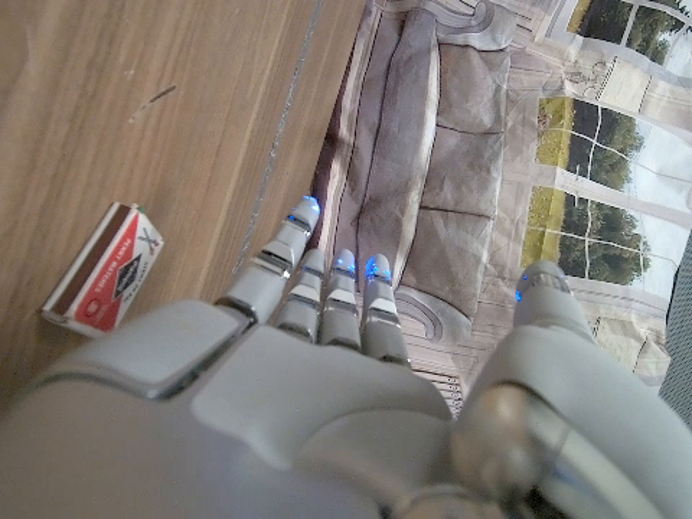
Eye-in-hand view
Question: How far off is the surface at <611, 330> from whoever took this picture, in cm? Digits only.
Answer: 56.1

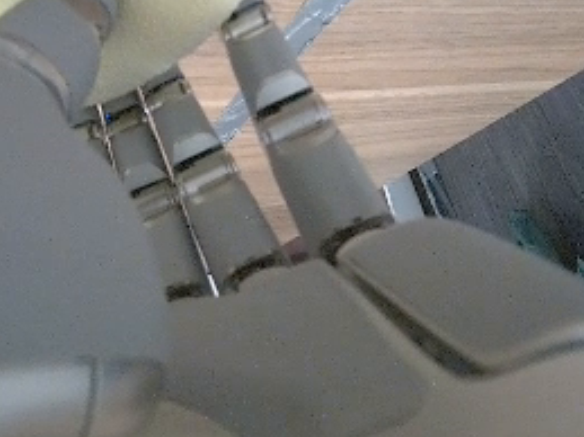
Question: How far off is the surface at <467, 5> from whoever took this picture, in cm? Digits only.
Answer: 23.6

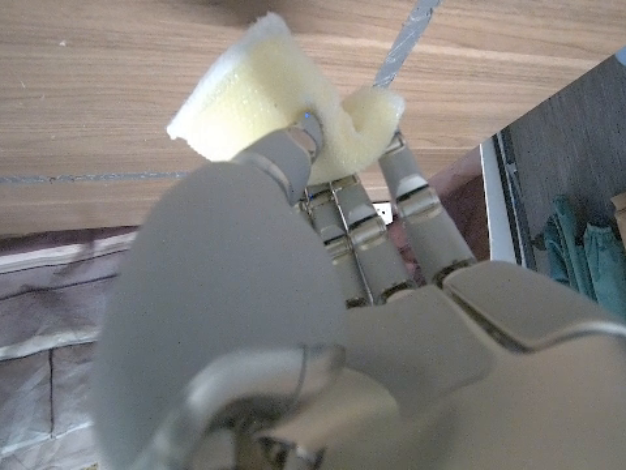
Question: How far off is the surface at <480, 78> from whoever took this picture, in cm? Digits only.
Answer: 28.4

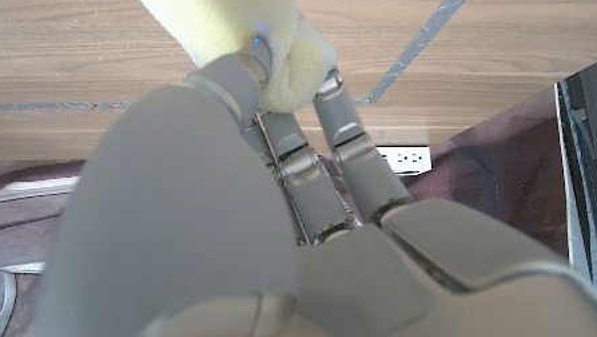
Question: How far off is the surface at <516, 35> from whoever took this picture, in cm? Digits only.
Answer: 31.0

